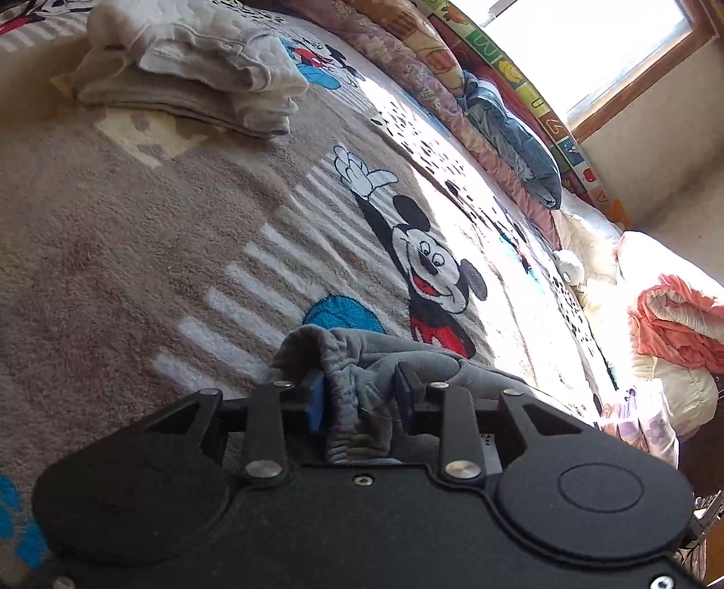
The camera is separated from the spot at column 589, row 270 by 114 cm.
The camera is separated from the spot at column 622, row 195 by 146 cm.
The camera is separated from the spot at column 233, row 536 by 4 cm.
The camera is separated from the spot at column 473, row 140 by 102 cm.
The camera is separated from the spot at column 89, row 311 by 11 cm.
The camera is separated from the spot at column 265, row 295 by 18 cm.
